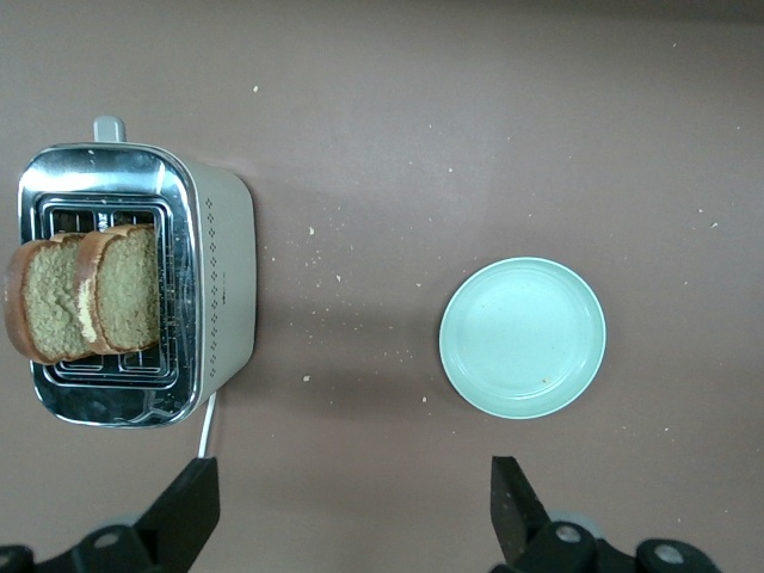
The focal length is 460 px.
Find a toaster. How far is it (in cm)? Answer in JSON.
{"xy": [110, 182], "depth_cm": 37.8}
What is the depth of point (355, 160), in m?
0.551
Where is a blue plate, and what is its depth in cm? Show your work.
Location: (523, 322)
Edge pixels: (439, 338), (605, 338)
Size in pixels = 605 - 439 = 166 px
Real size ≈ 20.0 cm
Depth = focal length * real size / size in pixels = 460 * 20.0 / 166 = 55.4 cm
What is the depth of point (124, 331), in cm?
37.5
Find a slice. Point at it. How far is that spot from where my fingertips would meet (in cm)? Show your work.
Where the fingertips would meet: pixel (356, 466), depth ≈ 16.4 cm
Slice: pixel (117, 275), depth ≈ 36.4 cm
Forward = object depth - fingertip depth = 36.4 - 16.4 = 20.0 cm
Right of the fingertips ≈ -20.2 cm
Down from the fingertips ≈ -7.5 cm
Total distance = sqrt(forward^2 + right^2 + down^2) = sqrt(20.0^2 + (-20.2)^2 + (-7.5)^2) = 29.4 cm
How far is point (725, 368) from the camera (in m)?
0.577
